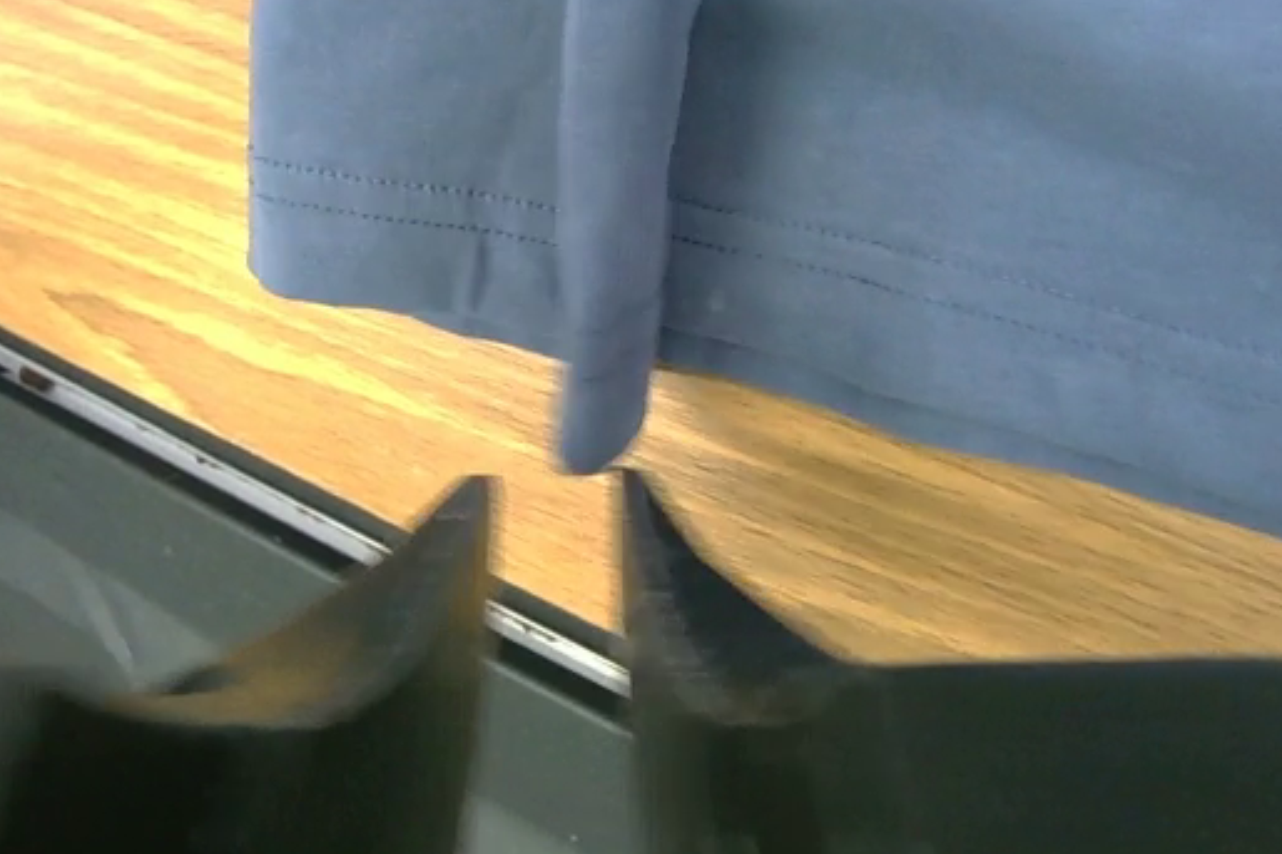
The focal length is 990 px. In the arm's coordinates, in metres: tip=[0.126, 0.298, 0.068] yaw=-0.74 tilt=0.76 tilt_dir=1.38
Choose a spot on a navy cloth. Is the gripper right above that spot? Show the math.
Navy cloth: at (922, 100)
Where the gripper would land: (634, 441)
Error right in the picture ≈ 0.044 m
Error up in the picture ≈ 0.058 m
Picture right, in the arm's axes = (cos(yaw), sin(yaw)) = (cos(-0.74), sin(-0.74)) = (0.738, -0.674)
Picture up, in the arm's axes = (-sin(yaw), cos(yaw)) = (0.674, 0.738)
Move = error right × picture right + error up × picture up = 0.044 × (0.738, -0.674) + 0.058 × (0.674, 0.738) = (0.072, 0.013) m
Target = tip + move = (0.126, 0.298) + (0.072, 0.013) = (0.198, 0.311) m
Distance to move = √(0.072² + 0.013²) = 0.073 m
Lined up (within 0.02 m)? 0.073 ≥ 0.02, so no
